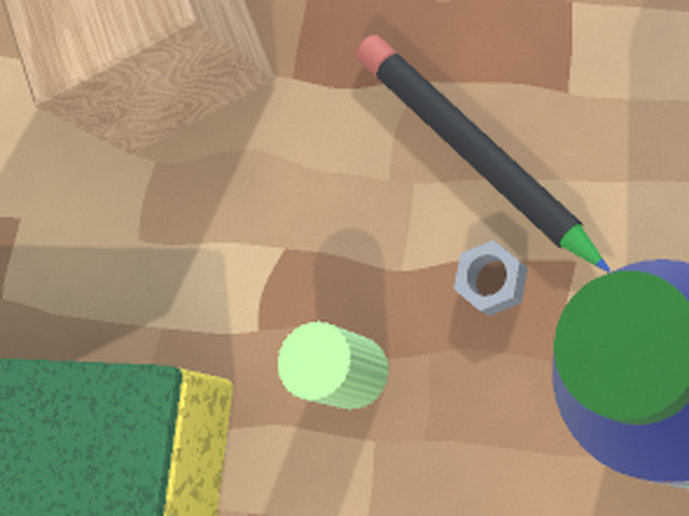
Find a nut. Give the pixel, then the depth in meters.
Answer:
[472,269], 0.406 meters

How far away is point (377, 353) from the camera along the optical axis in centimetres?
41.1

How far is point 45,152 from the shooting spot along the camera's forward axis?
483mm

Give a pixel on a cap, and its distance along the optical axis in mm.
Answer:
(332, 365), 390 mm

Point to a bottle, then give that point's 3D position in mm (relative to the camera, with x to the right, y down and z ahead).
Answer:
[671,377], at (64, 24, 253)

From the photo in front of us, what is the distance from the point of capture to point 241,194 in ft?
1.48

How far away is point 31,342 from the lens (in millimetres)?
468

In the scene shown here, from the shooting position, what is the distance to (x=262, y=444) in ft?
1.41
